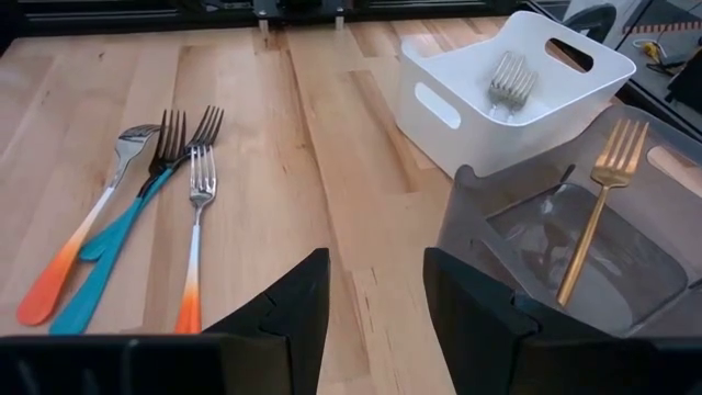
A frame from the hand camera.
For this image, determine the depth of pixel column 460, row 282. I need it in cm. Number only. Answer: 8.2
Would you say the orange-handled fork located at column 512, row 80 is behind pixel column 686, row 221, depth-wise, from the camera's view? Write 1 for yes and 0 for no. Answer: 1
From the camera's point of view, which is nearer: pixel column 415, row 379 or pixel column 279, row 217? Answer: pixel column 415, row 379
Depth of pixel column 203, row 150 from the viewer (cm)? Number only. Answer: 33.2
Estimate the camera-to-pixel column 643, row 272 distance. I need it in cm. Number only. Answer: 28.0
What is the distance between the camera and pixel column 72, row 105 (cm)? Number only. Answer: 36.5
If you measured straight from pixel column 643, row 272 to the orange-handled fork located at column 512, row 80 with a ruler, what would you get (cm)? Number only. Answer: 22.7
